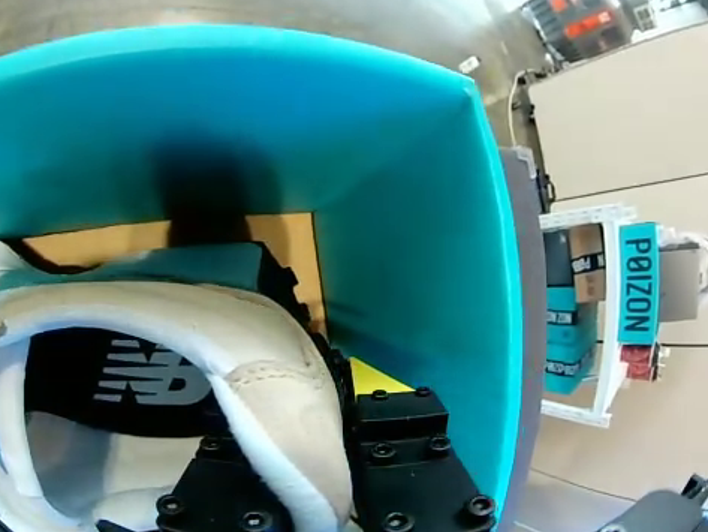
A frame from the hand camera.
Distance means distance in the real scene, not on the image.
Operator: Could you work out the distance between the point at (569, 114) and the point at (406, 216)? A rough figure will do.
Robot: 213 centimeters
Operator: Is the distance from the camera to the point at (554, 225) smaller than the distance from the camera to the point at (526, 14)? Reply YES or NO.
Robot: YES
Operator: Camera distance of the point at (496, 110)? A rough figure will do.
Robot: 164 centimeters
Operator: Order the point at (569, 114) and the point at (373, 345) by distance to the camera: which is closest?
Robot: the point at (373, 345)
Operator: From the camera's point of view, is the point at (413, 156) more than 5 centimeters away? Reply YES or NO.
Robot: YES
Operator: Estimate the true distance between the point at (373, 345) and the point at (554, 225). A rough figure will do.
Robot: 116 centimeters
Operator: Please verify whether the lens is less than 6.3 centimeters from the point at (406, 216). Reply YES or NO.
Robot: NO
